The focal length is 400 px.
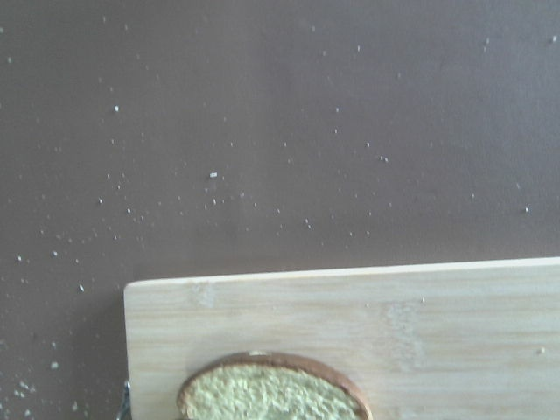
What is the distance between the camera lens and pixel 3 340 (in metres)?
0.286

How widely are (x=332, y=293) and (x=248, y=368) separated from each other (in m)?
0.061

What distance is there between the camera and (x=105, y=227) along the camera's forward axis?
0.890ft

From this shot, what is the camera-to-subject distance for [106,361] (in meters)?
0.270

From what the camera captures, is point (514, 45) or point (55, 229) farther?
point (55, 229)

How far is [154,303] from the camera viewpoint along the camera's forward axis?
24.6 centimetres

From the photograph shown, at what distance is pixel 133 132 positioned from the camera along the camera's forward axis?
10.54 inches

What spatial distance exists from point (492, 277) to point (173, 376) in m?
0.190

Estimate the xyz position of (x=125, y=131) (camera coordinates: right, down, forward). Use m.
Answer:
(-0.103, -0.051, 0.269)

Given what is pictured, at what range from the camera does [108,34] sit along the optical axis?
27.2 centimetres

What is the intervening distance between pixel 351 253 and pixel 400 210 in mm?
38

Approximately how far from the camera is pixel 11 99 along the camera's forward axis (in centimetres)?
28.5

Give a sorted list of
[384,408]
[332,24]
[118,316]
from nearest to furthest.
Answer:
[384,408] < [332,24] < [118,316]

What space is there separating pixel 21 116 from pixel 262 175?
180 millimetres

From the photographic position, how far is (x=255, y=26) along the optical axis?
0.831 feet

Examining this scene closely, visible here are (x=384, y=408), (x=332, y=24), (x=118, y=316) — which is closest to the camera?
(x=384, y=408)

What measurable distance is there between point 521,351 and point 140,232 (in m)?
0.234

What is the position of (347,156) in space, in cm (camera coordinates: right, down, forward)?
(4.0, -3.1, 24.2)

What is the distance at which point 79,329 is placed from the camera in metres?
0.274

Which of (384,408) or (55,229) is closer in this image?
(384,408)

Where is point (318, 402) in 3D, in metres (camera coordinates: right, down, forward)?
(0.019, 0.101, 0.212)

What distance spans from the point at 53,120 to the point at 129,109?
5.8 cm

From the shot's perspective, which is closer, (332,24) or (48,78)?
(332,24)
